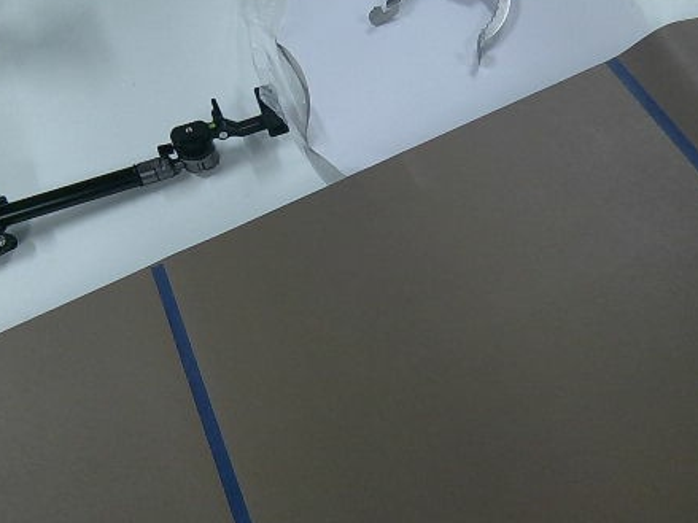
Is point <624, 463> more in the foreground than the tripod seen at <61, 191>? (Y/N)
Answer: Y.
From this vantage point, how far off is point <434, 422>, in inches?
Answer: Depth: 19.1 inches.
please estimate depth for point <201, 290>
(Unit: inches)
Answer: Roughly 21.9 inches from the viewpoint.
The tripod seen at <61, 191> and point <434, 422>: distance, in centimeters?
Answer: 44.2 centimeters
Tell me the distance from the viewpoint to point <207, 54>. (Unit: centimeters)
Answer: 80.7 centimeters.
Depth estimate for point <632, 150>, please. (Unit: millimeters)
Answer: 558 millimeters or so.
